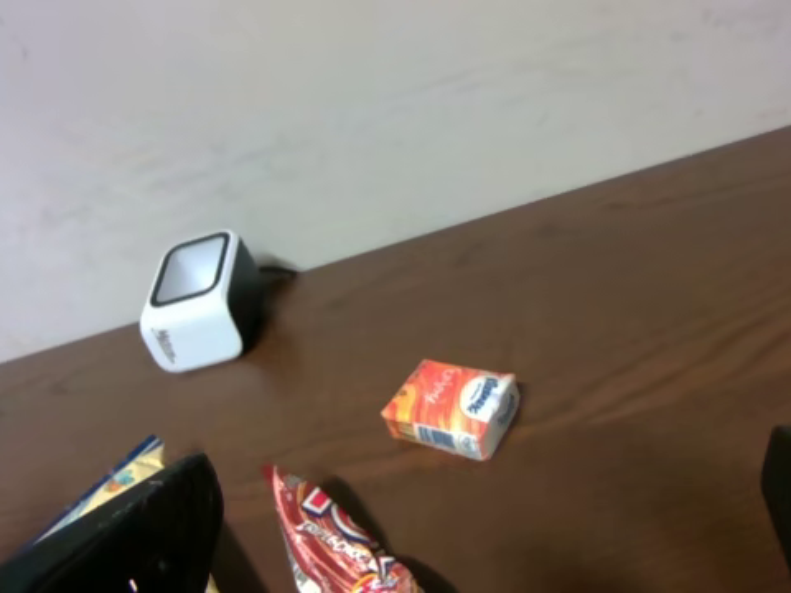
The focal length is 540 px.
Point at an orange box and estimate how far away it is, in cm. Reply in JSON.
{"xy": [454, 409], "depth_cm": 31.6}
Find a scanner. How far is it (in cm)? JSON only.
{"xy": [196, 303], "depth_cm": 46.7}
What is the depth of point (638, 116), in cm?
56.0
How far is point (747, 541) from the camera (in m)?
0.236
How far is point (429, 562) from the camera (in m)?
0.269
